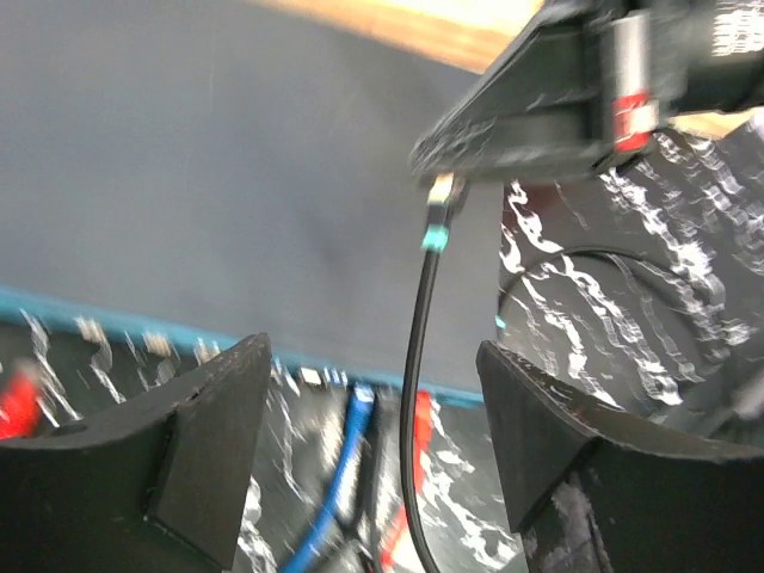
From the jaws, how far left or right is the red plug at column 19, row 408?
My estimate is 8.4 inches to the left.

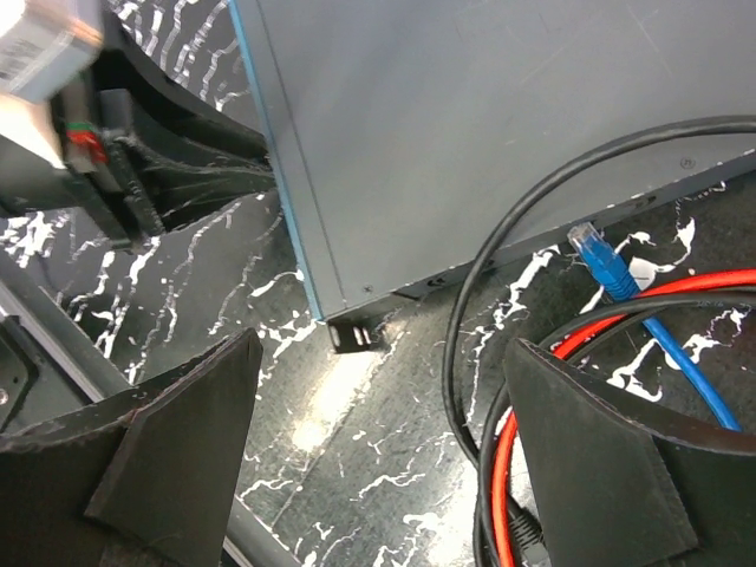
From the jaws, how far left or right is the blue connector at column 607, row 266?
My estimate is 4.1 inches to the right.

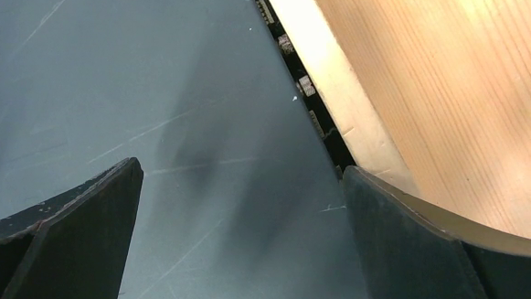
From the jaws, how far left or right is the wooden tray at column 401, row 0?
My estimate is 3.2 inches to the right.

